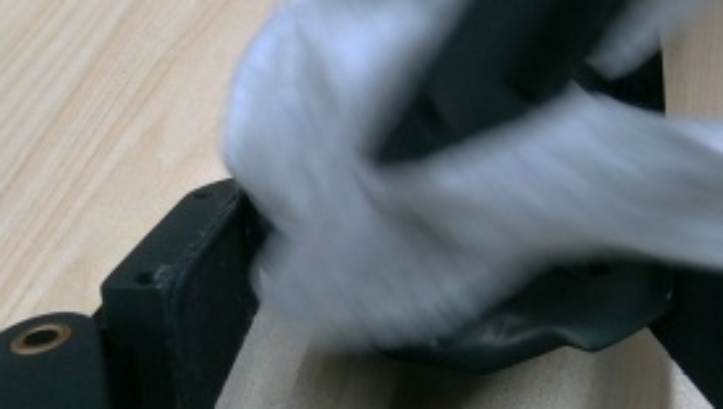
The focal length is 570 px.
Looking through the camera, the spot at column 417, row 300 is about 70mm away.
Measured from the camera, the spot at column 189, row 331 is 67mm away.
The scene depth at the spot at column 375, row 69 is 63mm.
The distance from the camera to the wipe at column 404, row 216 is 66mm.
The z-distance from the camera to the spot at column 386, row 145 is 64mm.
